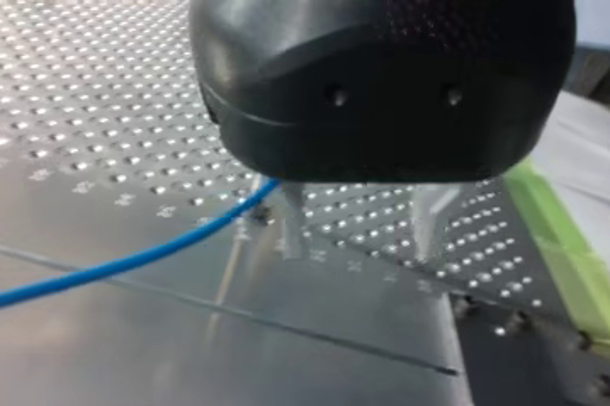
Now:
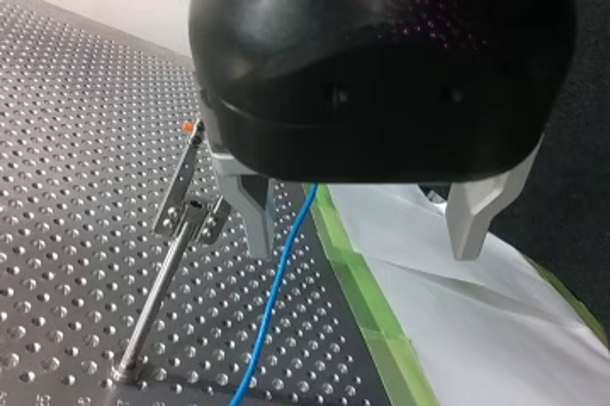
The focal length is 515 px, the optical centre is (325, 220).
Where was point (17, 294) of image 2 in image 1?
[163, 132]
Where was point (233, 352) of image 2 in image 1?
[373, 221]
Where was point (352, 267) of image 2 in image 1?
[532, 186]
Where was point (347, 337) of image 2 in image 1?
[516, 240]
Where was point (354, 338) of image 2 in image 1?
[525, 243]
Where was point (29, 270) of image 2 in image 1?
[179, 120]
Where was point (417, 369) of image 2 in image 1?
out of view
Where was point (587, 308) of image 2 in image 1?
out of view
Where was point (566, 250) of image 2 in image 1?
out of view
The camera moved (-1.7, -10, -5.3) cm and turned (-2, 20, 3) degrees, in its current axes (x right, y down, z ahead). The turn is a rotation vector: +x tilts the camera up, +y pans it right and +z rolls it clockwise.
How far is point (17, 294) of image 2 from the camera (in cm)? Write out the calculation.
In image 1: (163, 132)
Lens distortion: small
With the camera's turn undone = (163, 132) rotated by (2, -20, -3) degrees = (-78, 109)
Shift in y = 109 - 294 = -185 px
Pixels from centre = 109 - 220 = -111 px
Depth = (focal length * move down - pixels from centre * move ahead) / shift = (515 * (-10) - (-111) * (-5.3)) / (-185) = (-5150 - 588.3) / (-185) = -5738.3 / (-185) = 31.0 cm
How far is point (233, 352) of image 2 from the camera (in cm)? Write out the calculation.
In image 1: (373, 221)
Lens distortion: small
With the camera's turn undone = (373, 221) rotated by (2, -20, -3) degrees = (190, 205)
Shift in y = 205 - 352 = -147 px
Pixels from centre = 205 - 220 = -15 px
Depth = (focal length * move down - pixels from centre * move ahead) / shift = (515 * (-10) - (-15) * (-5.3)) / (-147) = (-5150 - 79.5) / (-147) = -5229.5 / (-147) = 35.6 cm
